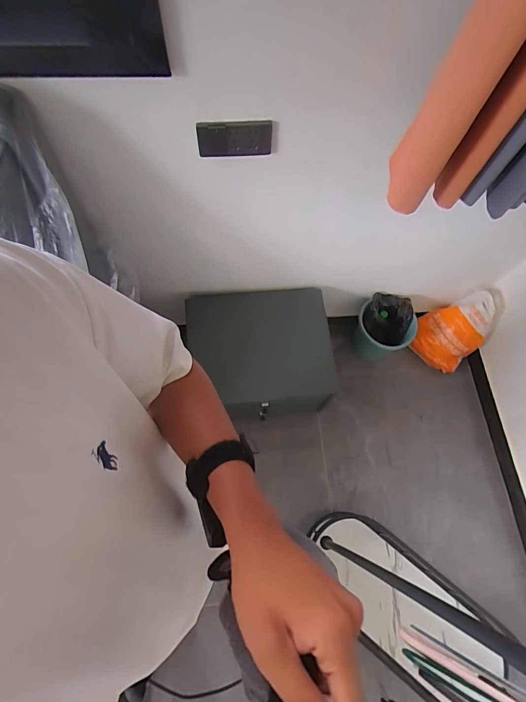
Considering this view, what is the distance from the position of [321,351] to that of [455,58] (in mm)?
1045

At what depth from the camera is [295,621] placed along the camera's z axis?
0.227 meters

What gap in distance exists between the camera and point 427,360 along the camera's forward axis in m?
1.654

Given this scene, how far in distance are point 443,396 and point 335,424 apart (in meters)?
0.486

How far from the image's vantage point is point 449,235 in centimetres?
110.7

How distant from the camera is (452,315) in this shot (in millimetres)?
1572

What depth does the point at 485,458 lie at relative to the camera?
1571 mm

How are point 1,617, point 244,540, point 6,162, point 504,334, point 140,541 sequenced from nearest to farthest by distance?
point 1,617, point 244,540, point 140,541, point 6,162, point 504,334

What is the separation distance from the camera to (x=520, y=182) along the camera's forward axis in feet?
2.132

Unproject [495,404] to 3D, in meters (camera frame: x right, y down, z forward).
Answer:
(0.988, 0.229, 1.591)

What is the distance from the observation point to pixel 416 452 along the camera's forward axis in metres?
1.561

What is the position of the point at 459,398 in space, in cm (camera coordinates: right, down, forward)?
(85.4, 20.7, 163.1)

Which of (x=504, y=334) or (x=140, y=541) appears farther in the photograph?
(x=504, y=334)

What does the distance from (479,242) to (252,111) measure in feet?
2.749

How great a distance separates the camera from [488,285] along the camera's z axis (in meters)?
1.444

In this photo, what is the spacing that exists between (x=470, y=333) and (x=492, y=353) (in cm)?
15.9

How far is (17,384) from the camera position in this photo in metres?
0.208

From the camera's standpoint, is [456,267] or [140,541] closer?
[140,541]

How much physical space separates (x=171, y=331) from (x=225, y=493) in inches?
7.12

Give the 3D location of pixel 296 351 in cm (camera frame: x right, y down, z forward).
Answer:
(13.4, 0.1, 150.7)

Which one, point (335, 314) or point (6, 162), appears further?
point (335, 314)

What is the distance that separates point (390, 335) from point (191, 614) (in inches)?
49.83

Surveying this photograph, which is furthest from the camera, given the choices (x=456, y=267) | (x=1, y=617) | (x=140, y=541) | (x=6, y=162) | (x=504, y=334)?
(x=504, y=334)
